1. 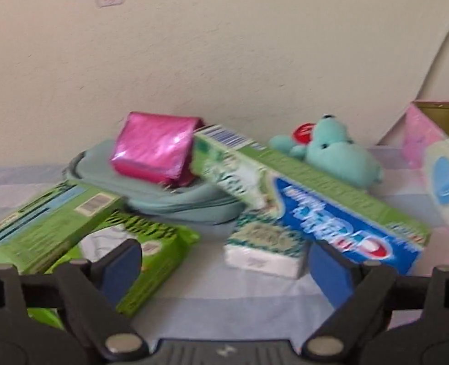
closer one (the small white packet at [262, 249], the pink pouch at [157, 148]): small white packet
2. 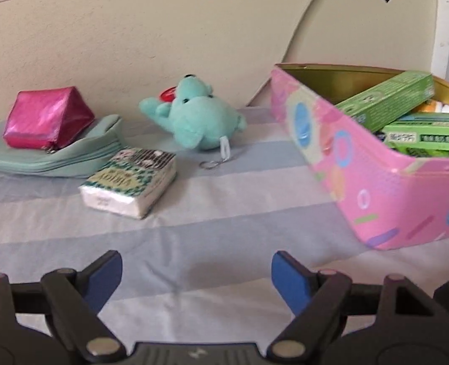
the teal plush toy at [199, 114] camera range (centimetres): 30.7
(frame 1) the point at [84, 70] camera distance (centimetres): 39.3
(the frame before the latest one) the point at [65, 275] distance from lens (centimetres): 8.7
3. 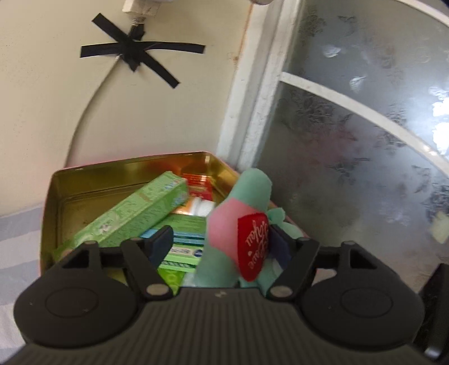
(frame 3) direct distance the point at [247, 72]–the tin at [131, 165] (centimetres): 32.0
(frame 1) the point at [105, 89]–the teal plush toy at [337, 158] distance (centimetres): 29.4
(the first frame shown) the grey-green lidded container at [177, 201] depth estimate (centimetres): 29.9
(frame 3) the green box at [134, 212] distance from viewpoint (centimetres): 23.4
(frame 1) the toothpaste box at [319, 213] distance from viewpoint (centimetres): 23.7
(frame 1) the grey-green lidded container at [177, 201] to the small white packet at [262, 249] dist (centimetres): 9.6
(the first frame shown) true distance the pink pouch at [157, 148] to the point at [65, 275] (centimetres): 26.2
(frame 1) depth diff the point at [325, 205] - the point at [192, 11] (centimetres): -12.8
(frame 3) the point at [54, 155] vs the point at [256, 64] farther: point at [256, 64]
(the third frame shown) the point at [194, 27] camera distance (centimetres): 32.0
